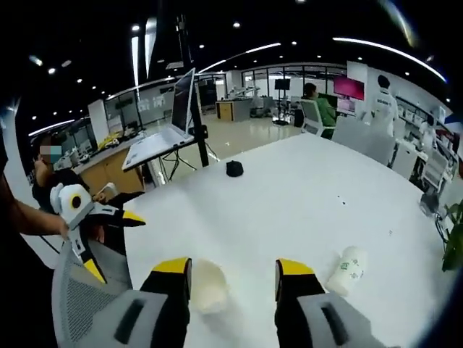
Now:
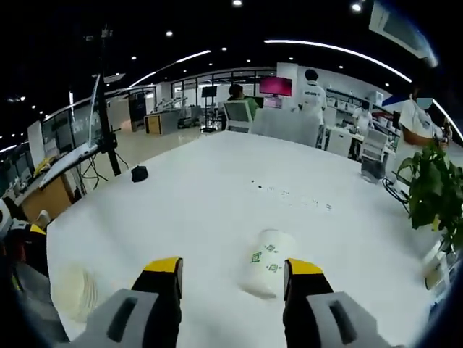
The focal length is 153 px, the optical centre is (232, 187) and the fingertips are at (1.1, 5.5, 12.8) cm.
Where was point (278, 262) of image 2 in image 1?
[357, 272]
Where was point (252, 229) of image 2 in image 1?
[338, 242]
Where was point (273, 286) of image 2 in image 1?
[351, 290]
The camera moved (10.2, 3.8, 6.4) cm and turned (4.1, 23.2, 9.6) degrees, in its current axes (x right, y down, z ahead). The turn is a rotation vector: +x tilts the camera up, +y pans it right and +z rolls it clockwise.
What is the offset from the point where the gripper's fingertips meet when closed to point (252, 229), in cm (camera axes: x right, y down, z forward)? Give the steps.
In image 1: (338, 242)
Lens distortion: too large to triangulate
Estimated depth ≈ 29.4 cm
Right of the camera ≈ 4.1 cm
Down from the camera ≈ 8.4 cm
Offset = (right, down, depth) - fingertips = (4.1, 8.4, 29.4) - (1.1, 5.5, 12.8) = (3.0, 2.9, 16.6) cm
Would the fingertips close on that exact spot? no
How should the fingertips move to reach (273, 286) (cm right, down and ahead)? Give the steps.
In image 1: (351, 290)
Lens distortion: too large to triangulate
Estimated depth ≈ 16.9 cm
Right of the camera ≈ 5.6 cm
Down from the camera ≈ 13.4 cm
Offset = (right, down, depth) - fingertips = (5.6, 13.4, 16.9) - (1.1, 5.5, 12.8) = (4.5, 7.9, 4.1) cm
Would the fingertips close on that exact spot? no
